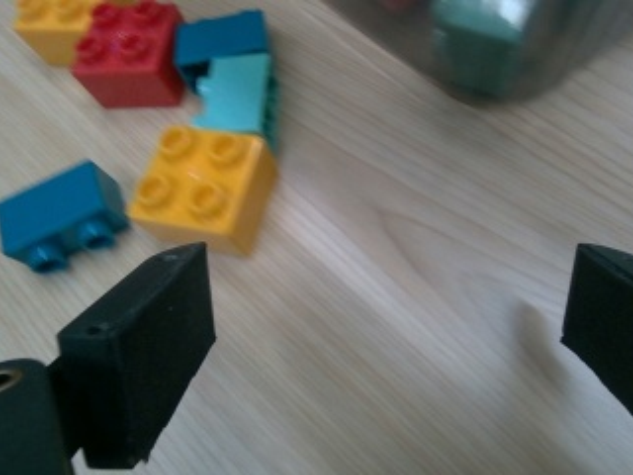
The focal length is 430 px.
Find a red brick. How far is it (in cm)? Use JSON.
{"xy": [131, 52], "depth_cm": 13.9}
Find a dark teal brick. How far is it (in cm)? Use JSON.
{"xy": [58, 216], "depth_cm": 12.5}
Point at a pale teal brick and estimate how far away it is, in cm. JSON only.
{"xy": [244, 94], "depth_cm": 13.6}
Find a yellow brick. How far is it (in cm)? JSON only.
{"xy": [204, 189], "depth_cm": 11.7}
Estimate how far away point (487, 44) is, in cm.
11.3
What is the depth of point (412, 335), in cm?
11.6
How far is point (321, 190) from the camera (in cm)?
13.6
